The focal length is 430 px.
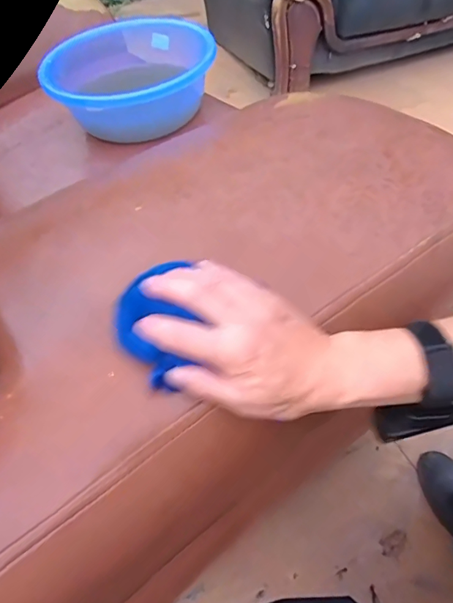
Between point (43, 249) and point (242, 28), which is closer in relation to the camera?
point (43, 249)

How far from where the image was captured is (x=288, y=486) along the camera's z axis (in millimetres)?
802

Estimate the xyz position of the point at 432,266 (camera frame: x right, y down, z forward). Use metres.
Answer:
(0.243, -0.042, 0.512)

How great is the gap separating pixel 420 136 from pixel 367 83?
1.583 m

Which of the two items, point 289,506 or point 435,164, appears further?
point 289,506

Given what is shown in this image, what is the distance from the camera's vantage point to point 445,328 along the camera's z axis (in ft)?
1.043

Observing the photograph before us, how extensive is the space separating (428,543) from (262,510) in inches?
11.41

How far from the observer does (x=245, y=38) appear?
1.922 m

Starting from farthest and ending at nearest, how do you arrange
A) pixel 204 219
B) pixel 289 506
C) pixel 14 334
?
1. pixel 289 506
2. pixel 204 219
3. pixel 14 334

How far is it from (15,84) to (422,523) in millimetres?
1302

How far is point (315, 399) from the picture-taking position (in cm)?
31.7

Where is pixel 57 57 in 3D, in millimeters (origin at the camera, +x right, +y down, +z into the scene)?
(-340, -492, 873)

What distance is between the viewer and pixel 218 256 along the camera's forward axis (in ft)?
1.304

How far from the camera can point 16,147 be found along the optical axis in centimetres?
90.4

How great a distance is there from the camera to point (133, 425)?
0.323 meters

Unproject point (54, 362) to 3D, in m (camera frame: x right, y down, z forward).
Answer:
(-0.140, 0.049, 0.352)

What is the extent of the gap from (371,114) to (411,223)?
0.229 m

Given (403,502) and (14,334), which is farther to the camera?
(403,502)

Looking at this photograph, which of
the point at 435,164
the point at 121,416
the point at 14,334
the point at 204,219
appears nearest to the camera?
the point at 121,416

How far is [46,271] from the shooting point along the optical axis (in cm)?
42.0

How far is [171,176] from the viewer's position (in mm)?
516

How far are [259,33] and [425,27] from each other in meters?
0.750

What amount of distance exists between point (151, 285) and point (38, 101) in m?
0.868
